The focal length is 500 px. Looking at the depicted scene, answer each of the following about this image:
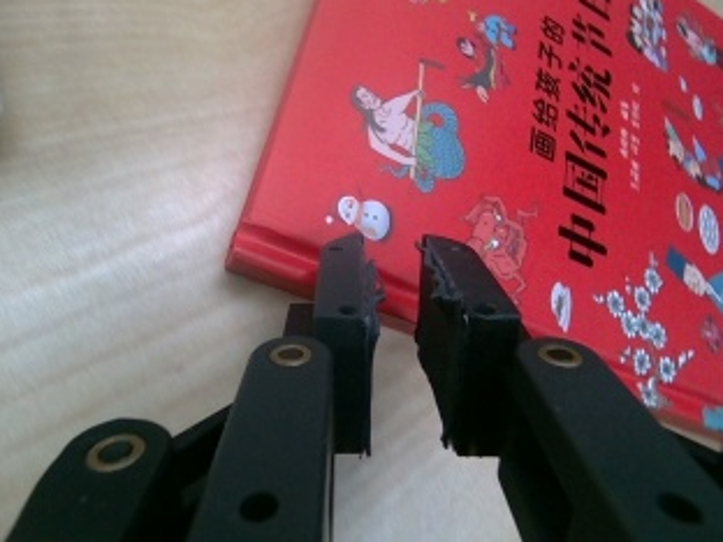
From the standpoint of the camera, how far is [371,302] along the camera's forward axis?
0.080 m

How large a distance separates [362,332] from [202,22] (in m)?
0.097

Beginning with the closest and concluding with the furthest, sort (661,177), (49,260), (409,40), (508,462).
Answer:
(508,462), (49,260), (409,40), (661,177)

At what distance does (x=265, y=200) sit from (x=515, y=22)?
0.103 m

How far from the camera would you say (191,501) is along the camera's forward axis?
0.199 ft

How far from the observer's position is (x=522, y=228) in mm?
120

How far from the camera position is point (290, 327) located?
0.280ft

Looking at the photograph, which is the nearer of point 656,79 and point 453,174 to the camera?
point 453,174

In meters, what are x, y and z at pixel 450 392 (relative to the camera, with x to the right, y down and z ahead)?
(0.013, 0.018, 0.076)

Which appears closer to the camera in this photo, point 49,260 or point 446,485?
point 49,260

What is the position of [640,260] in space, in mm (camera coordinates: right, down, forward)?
(80, -3, 146)

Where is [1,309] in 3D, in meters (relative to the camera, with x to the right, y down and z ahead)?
(-0.067, 0.007, 0.090)

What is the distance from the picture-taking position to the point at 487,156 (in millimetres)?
122

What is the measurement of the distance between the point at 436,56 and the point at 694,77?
12.8cm

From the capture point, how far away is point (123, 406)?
3.74 inches

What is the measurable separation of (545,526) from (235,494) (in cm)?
3.9

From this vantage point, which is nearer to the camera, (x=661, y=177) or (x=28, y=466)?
(x=28, y=466)

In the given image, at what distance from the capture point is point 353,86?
0.106 meters

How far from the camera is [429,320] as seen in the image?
3.39 inches

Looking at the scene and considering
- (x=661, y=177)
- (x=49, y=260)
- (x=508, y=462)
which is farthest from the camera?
(x=661, y=177)

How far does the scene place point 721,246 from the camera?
17.1 cm
